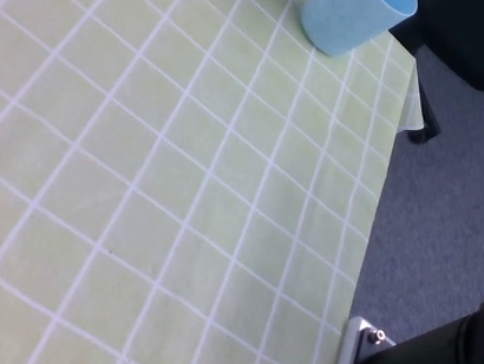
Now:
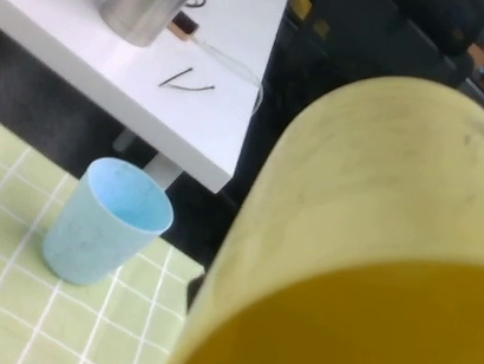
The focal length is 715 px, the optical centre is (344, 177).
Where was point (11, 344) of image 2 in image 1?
[284, 94]
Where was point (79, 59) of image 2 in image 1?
out of view
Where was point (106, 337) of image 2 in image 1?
[349, 103]
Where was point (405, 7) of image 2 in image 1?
out of view
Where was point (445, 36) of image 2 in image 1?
out of view
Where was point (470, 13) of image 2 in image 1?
out of view
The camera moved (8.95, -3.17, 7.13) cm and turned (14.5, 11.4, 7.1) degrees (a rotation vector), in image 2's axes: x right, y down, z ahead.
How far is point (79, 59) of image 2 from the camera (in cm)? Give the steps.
In image 1: out of view, so can't triangulate
Depth by eye ≈ 98.7 cm
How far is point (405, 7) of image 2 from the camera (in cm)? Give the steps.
In image 1: out of view, so can't triangulate
Depth by eye ≈ 210.7 cm
